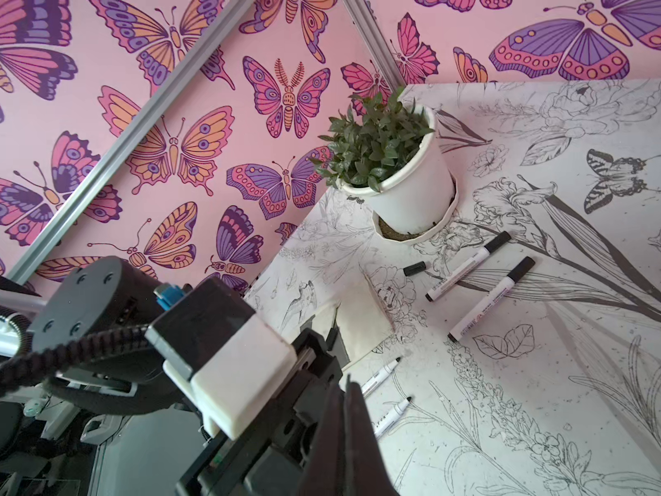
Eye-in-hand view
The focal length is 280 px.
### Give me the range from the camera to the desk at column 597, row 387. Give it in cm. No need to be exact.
Approximately 26 cm.

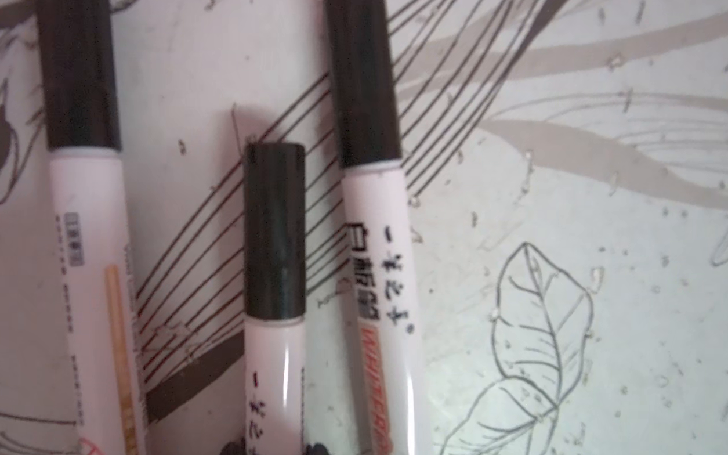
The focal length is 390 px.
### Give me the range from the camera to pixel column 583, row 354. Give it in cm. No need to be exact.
Approximately 12 cm.

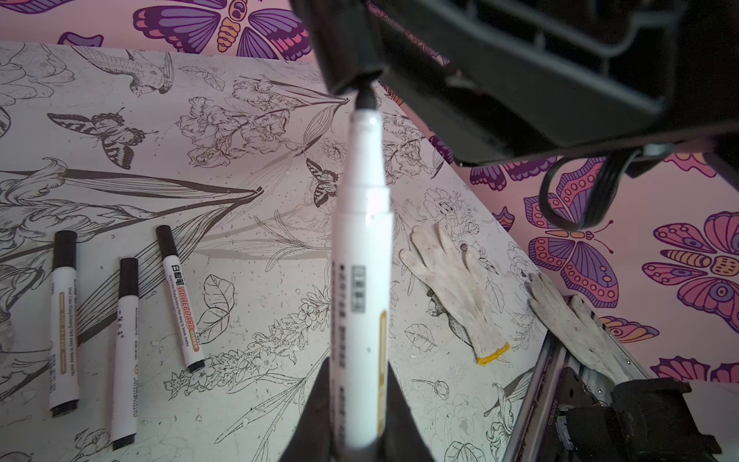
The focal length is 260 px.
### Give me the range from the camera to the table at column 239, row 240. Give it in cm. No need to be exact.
Approximately 31 cm.

